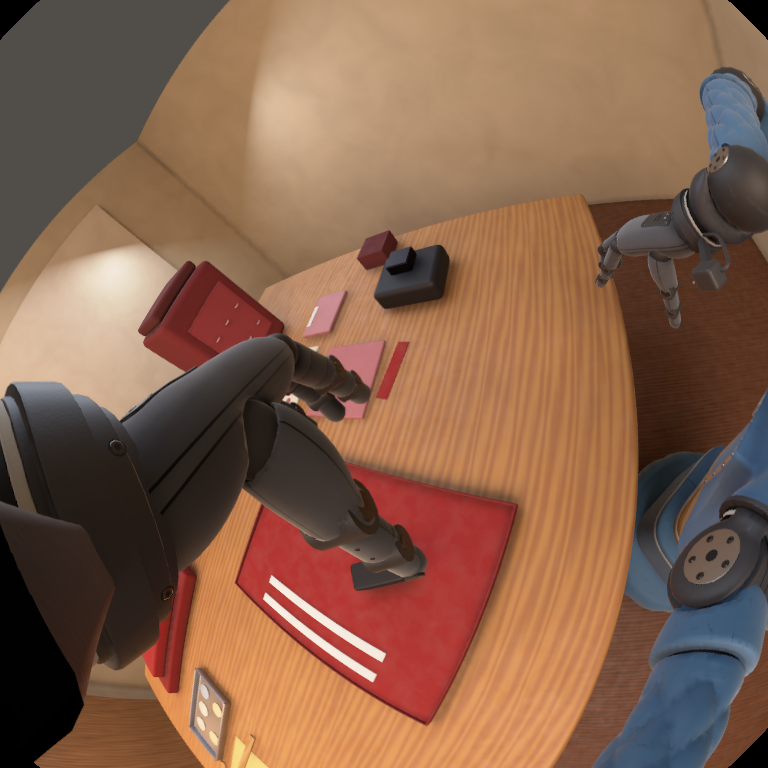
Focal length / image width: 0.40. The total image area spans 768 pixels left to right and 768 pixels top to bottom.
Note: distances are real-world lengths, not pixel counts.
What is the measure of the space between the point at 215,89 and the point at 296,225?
148.5 cm

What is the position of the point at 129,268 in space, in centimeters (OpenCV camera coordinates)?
(-206.7, -93.8, 180.5)

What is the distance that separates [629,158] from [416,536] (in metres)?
2.357

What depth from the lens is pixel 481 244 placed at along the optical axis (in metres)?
0.899

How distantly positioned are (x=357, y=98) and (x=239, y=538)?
2.387 metres

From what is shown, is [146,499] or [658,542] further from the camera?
[658,542]

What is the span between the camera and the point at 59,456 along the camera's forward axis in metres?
0.028

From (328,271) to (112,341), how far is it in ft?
6.168

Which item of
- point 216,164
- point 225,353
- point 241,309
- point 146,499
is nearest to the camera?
point 146,499

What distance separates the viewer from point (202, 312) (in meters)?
0.985

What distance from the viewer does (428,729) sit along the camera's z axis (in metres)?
0.335

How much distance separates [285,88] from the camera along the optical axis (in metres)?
1.318

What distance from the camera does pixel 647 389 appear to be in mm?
999

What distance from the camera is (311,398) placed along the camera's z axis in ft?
0.652

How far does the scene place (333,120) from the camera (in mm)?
1543

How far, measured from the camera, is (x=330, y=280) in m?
1.311

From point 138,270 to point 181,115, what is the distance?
4.473ft

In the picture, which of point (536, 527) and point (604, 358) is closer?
point (536, 527)

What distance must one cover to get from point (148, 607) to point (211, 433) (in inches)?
1.61

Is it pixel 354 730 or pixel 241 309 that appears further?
pixel 241 309

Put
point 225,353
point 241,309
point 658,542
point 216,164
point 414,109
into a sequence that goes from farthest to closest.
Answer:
1. point 216,164
2. point 414,109
3. point 241,309
4. point 658,542
5. point 225,353

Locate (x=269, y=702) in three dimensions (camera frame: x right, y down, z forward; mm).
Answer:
(-325, 903, 502)

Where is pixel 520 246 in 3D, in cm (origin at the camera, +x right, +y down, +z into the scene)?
(40.8, -41.1, 80.5)
